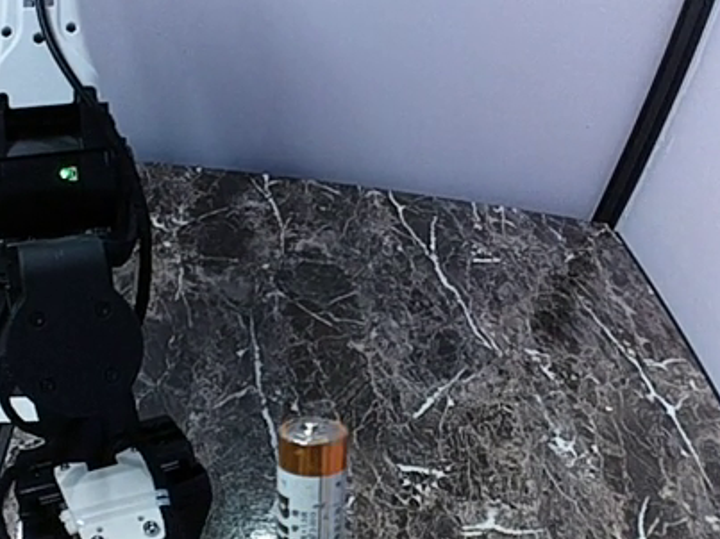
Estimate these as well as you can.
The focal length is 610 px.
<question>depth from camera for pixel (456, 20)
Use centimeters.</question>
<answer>about 71.8 cm</answer>
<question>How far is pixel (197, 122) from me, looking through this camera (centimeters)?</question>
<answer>about 75.7 cm</answer>
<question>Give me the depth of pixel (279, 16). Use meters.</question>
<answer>about 0.689 m</answer>
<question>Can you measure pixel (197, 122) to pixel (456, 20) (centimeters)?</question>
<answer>about 35.5 cm</answer>
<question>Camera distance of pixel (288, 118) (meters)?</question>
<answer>about 0.772 m</answer>
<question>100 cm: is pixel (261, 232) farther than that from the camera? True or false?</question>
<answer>false</answer>
